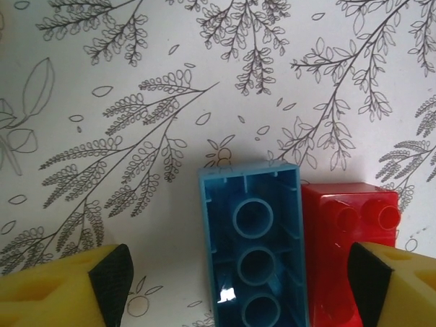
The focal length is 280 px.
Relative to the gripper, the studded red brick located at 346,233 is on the right.
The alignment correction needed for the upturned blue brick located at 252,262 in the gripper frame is 5 millimeters to the right and 4 millimeters down.
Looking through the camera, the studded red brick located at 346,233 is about 99 millimeters away.
